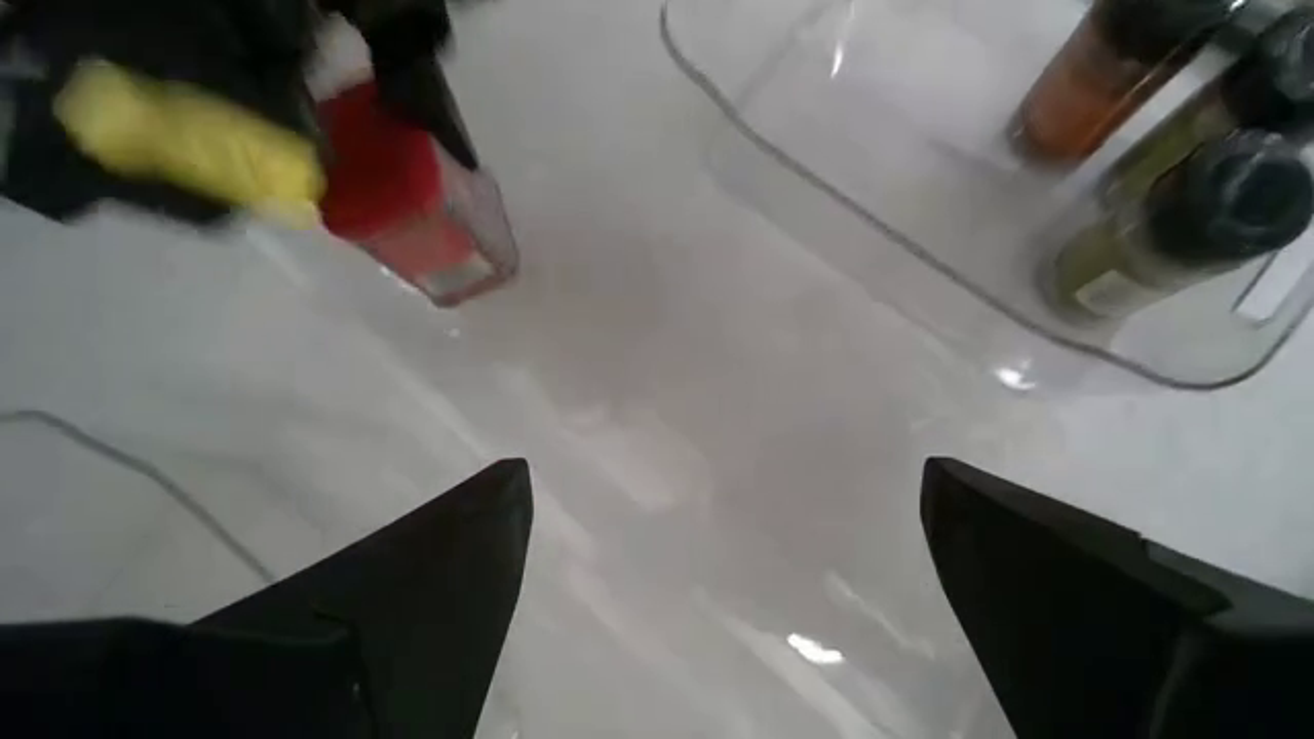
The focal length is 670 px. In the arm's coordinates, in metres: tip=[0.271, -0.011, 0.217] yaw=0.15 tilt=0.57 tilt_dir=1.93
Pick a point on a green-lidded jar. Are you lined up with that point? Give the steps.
Green-lidded jar: at (1224, 208)
Spot straight below the gripper: (752, 503)
Error right in the picture ≈ 0.164 m
Error up in the picture ≈ 0.097 m
Picture right, in the arm's axes = (cos(yaw), sin(yaw)) = (cos(0.15), sin(0.15)) = (0.989, 0.149)
Picture up, in the arm's axes = (-sin(yaw), cos(yaw)) = (-0.149, 0.989)
Move = error right * picture right + error up * picture up = 0.164 * (0.989, 0.149) + 0.097 * (-0.149, 0.989) = (0.148, 0.120) m
Goal = tip + move = (0.271, -0.011) + (0.148, 0.120) = (0.419, 0.109) m
Length of the move = sqrt(0.148^2 + 0.120^2) = 0.191 m
Lined up (within 0.02 m)? 0.191 >= 0.02, so no
